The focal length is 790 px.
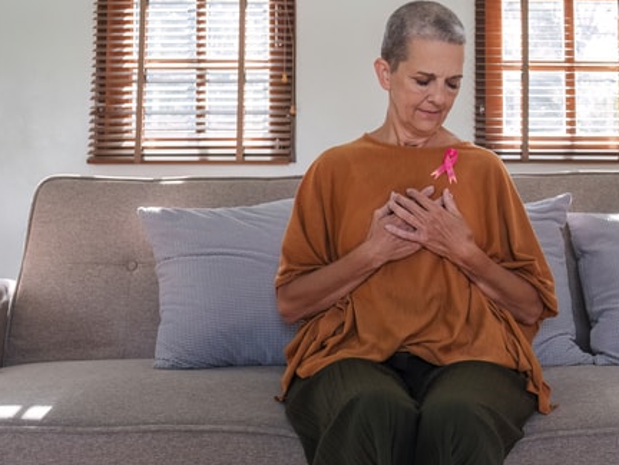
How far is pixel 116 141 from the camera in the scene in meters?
3.73

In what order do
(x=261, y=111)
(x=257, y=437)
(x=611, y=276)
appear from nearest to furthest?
(x=257, y=437) < (x=611, y=276) < (x=261, y=111)

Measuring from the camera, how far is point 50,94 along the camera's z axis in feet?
12.4

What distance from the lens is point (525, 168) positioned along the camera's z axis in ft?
11.6

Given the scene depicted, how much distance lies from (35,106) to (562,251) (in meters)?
2.72

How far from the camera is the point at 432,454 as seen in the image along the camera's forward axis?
1155 millimetres

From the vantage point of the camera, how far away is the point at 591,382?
1.56 m

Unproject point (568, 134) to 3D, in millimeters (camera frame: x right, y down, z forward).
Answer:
(1187, -452, 3530)

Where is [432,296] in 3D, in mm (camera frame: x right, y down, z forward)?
(225, 117, 1441)

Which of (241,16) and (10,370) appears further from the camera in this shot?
(241,16)

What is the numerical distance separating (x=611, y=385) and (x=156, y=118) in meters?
2.70

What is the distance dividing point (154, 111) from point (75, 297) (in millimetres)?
1803

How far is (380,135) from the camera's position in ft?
5.38

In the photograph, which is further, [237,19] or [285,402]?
[237,19]

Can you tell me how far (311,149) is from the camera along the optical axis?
12.0ft

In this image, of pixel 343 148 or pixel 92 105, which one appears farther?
pixel 92 105

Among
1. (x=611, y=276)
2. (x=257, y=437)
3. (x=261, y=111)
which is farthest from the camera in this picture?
(x=261, y=111)

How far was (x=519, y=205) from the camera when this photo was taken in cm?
153

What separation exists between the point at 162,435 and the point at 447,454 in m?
0.56

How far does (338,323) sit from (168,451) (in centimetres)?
38

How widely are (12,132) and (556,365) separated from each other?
2.87 metres

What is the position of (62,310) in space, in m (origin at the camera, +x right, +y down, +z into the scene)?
(-0.62, 0.20, 2.10)

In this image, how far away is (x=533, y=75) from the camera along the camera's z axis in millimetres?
3567
